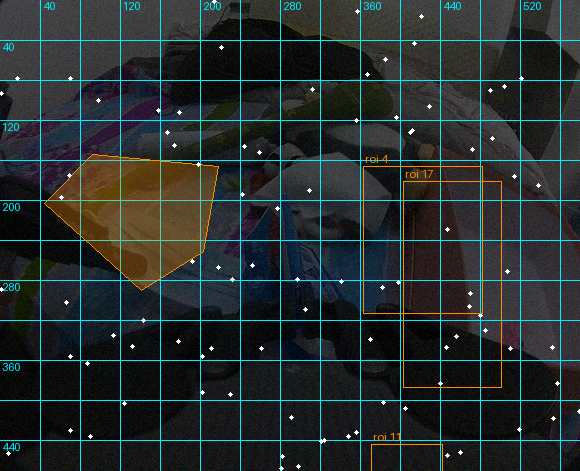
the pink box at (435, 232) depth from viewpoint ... 26 cm
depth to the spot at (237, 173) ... 41 cm
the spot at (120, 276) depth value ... 24 cm
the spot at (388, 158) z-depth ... 34 cm
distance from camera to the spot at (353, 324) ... 8 cm
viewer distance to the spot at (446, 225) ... 23 cm
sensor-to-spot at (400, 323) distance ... 8 cm
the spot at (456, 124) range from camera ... 59 cm
